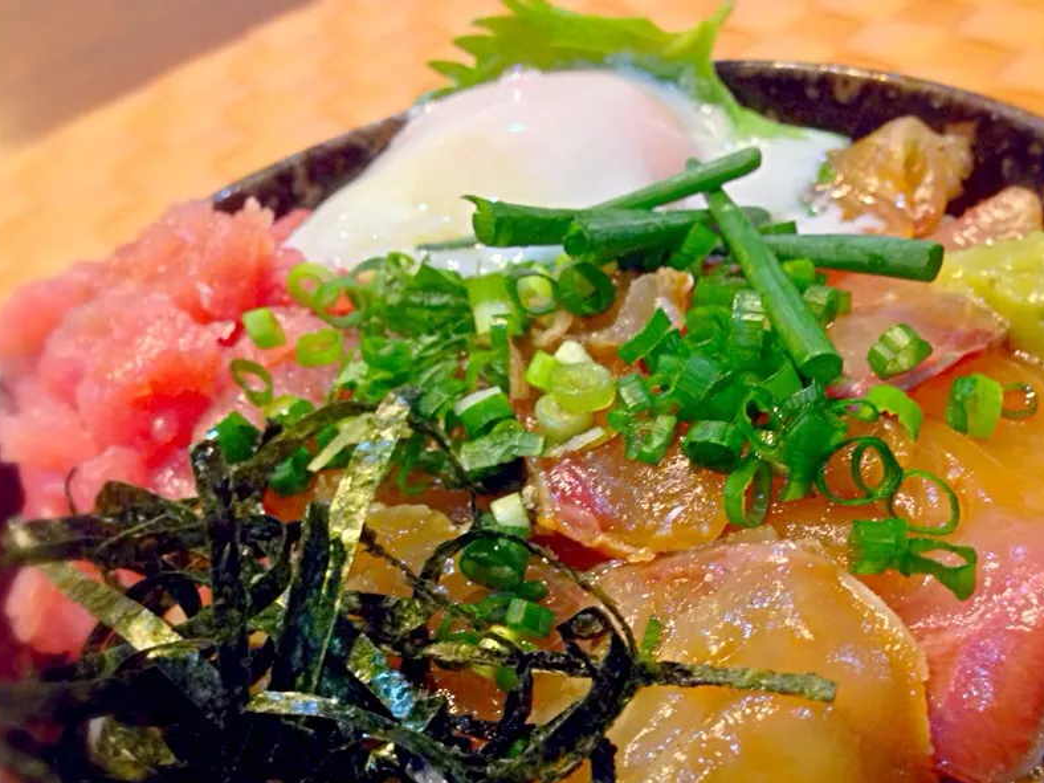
Operator: Estimate the camera's range to the pink minced tuna at column 137, row 372.
[A] 12.0 centimetres
[B] 17.8 centimetres
[C] 8.1 centimetres
Robot: B
